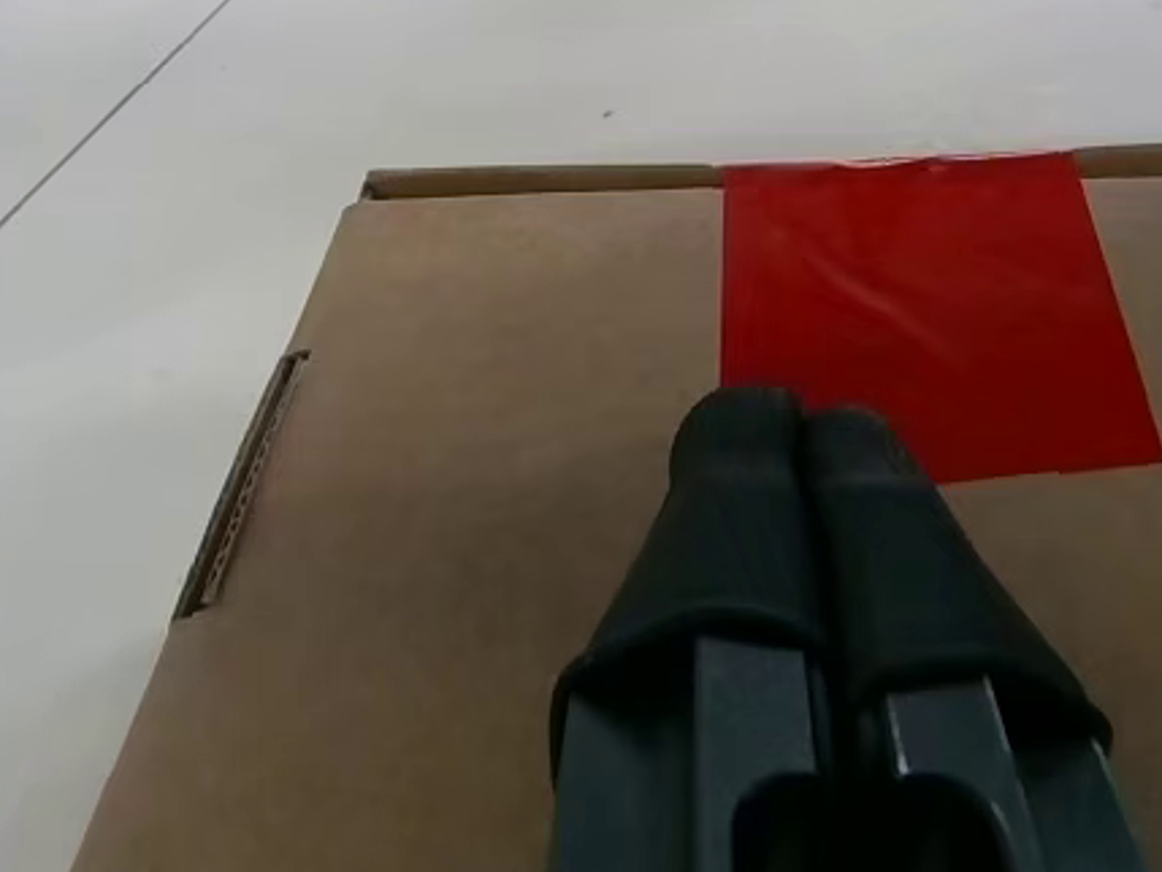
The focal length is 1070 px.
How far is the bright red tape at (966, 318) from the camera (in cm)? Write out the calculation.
Real span ≈ 4.4 cm
Edge pixels: (725, 328), (1120, 313)
Span in the image = √((1120 − 725)² + (328 − 313)²) = 395 px
Distance = focal length × real span / span in the image = 1070 × 4.4 / 395 = 11.9 cm
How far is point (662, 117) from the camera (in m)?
0.26
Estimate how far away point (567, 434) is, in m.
0.12
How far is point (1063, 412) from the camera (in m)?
0.11
